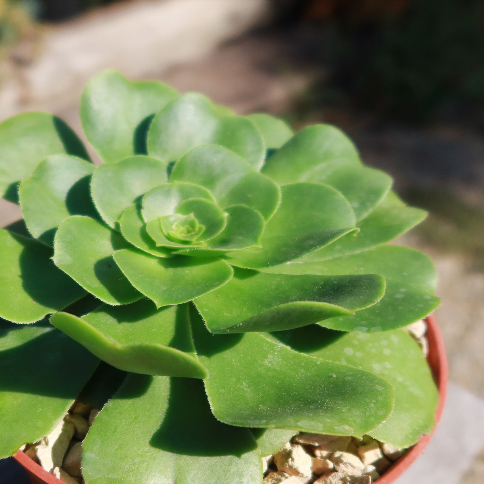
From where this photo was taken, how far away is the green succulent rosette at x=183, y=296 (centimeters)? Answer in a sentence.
The depth at the green succulent rosette at x=183, y=296 is 21.8 centimetres.

